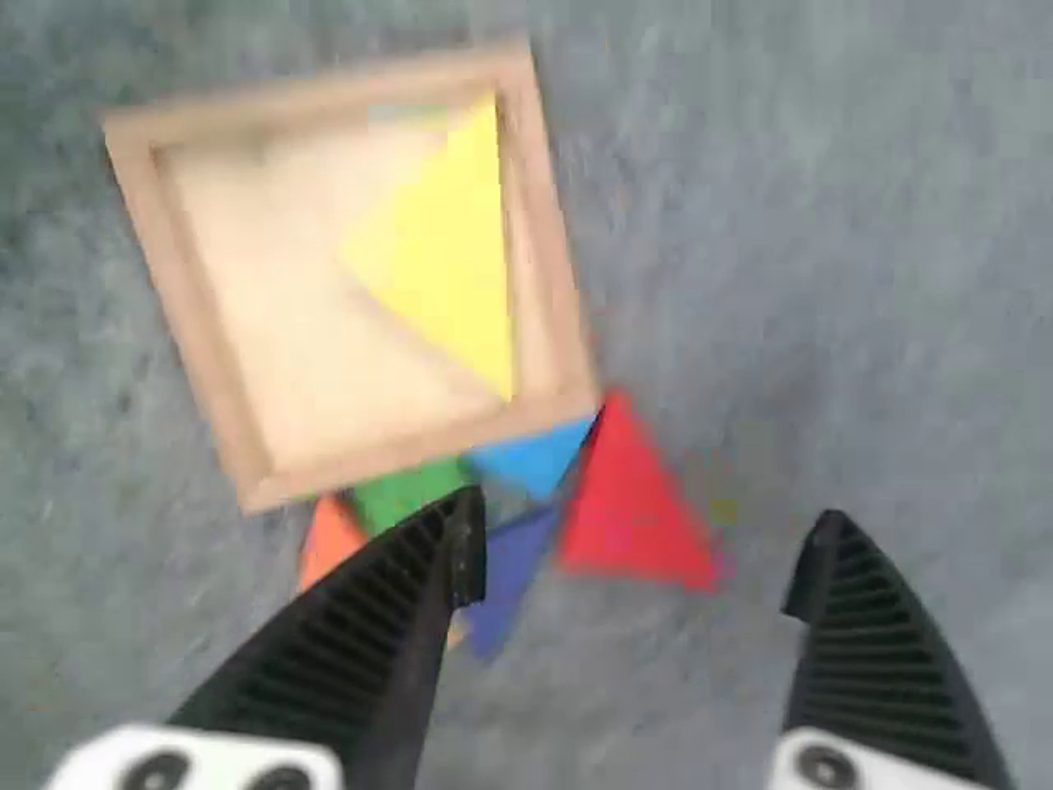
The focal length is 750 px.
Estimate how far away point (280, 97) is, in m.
0.213
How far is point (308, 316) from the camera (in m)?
0.231
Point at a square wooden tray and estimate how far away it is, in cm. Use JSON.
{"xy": [552, 247], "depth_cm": 24.2}
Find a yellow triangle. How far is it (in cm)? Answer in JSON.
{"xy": [441, 265], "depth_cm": 23.4}
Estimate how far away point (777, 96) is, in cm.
25.5
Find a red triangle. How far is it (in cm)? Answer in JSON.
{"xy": [634, 502], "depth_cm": 27.3}
